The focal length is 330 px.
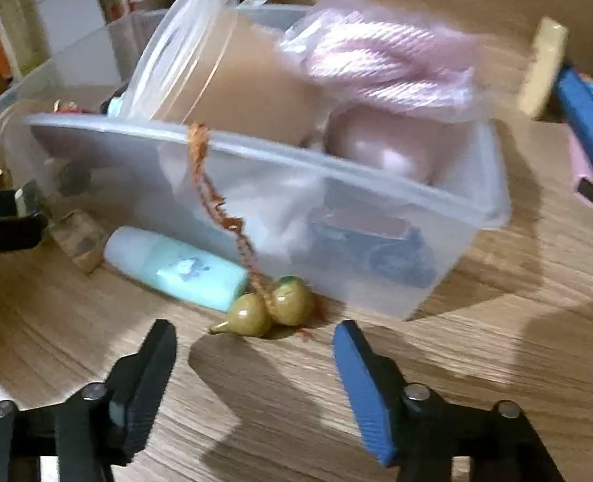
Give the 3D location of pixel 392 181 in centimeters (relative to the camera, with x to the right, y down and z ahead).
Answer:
(2.4, -1.4, 7.7)

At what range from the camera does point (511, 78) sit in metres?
0.261

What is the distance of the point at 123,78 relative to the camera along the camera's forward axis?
224 millimetres

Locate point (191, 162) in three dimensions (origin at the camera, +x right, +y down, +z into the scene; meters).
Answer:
(-0.029, -0.022, 0.087)

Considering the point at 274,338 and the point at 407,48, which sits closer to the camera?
the point at 407,48

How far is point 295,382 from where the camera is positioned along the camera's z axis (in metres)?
0.118

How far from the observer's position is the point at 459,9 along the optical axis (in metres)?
0.233

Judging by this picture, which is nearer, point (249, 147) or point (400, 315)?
point (249, 147)

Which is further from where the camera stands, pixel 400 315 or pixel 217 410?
pixel 400 315

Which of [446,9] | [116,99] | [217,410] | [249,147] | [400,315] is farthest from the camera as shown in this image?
[446,9]

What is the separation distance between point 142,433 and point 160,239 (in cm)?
9.2

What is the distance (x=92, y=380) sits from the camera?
0.112m

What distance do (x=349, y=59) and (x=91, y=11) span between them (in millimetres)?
285

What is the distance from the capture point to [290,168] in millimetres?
83

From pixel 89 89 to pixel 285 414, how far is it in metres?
0.250

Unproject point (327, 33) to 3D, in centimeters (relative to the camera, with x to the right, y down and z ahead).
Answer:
(1.2, -6.8, 9.3)

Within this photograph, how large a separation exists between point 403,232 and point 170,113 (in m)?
0.078

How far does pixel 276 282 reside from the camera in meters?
0.127

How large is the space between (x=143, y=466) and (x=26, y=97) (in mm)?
221

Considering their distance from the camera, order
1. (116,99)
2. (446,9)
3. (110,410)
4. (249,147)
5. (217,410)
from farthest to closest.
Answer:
(446,9) > (116,99) > (217,410) > (249,147) > (110,410)

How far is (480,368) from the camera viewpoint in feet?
0.389

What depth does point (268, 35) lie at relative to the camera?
0.307 feet

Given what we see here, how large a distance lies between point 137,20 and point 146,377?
0.893 ft
